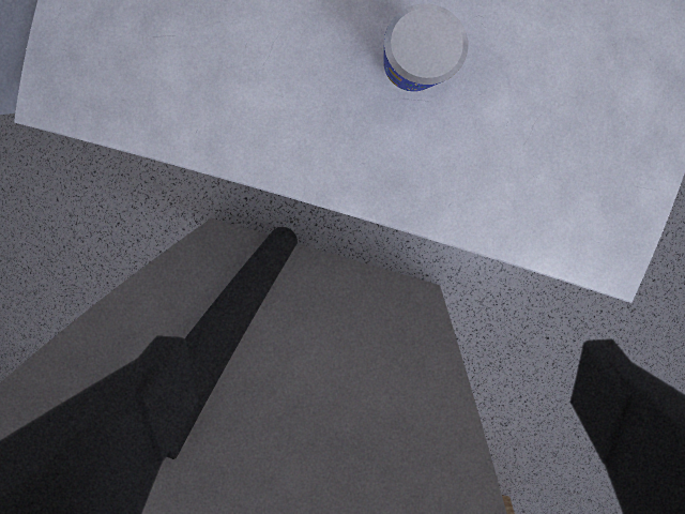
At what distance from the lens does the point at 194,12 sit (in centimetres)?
39.2

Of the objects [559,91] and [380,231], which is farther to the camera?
[380,231]

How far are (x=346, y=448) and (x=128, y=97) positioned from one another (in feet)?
1.771

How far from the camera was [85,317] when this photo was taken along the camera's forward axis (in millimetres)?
752

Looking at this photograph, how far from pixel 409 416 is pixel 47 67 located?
733 millimetres

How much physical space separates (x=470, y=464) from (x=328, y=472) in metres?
0.239

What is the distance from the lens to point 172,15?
1.291 feet

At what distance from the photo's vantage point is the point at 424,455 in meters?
0.674

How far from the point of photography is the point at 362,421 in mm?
722

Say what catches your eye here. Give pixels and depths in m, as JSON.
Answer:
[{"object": "can", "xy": [424, 47], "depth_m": 0.267}]

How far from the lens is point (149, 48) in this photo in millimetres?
405

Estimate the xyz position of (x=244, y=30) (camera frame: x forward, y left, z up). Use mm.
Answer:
(395, 93, 208)

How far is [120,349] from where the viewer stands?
0.707m

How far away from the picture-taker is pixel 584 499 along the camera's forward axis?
1713 millimetres

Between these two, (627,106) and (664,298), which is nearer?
(627,106)

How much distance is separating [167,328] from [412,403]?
0.461 meters

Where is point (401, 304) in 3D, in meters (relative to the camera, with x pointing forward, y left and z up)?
(1.218, -0.155, -0.125)

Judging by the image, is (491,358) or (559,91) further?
(491,358)
